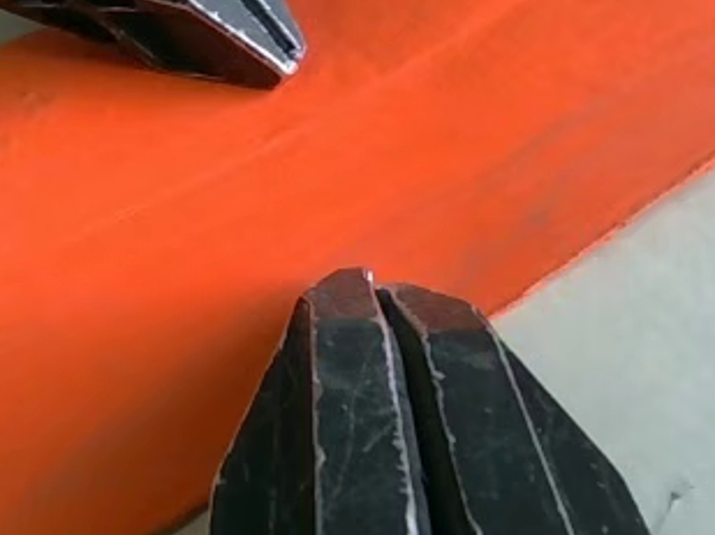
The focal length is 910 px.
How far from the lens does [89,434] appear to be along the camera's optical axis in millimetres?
97

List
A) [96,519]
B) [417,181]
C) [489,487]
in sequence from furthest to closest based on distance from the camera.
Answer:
[417,181] → [96,519] → [489,487]

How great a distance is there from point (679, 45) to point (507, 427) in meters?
0.079

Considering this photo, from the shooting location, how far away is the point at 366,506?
0.063m

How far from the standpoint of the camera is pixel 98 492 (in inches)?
3.70

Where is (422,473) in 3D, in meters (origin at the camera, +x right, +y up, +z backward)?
(0.005, -0.015, -0.068)

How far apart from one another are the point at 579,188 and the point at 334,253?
3.3cm

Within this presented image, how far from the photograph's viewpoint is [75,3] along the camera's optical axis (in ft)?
0.384

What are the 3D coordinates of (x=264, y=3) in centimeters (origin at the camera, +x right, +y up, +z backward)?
(-1.3, 3.6, -12.2)

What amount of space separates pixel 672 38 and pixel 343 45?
47 millimetres

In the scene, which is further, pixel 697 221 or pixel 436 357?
pixel 697 221

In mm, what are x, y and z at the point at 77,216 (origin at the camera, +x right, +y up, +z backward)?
(-35, 6, -112)

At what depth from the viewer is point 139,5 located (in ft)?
0.381

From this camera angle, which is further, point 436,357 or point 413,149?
point 413,149

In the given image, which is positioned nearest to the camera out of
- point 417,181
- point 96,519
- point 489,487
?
point 489,487

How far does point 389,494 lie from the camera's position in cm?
6.4

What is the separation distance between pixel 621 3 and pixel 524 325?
5.4 cm

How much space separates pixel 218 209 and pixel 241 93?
2.0 centimetres

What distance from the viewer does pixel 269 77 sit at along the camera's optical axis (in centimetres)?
12.5

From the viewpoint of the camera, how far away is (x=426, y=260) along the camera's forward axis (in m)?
0.111

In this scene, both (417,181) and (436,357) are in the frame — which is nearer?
(436,357)

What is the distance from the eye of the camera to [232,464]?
0.237ft

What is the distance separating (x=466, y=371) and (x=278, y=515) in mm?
20
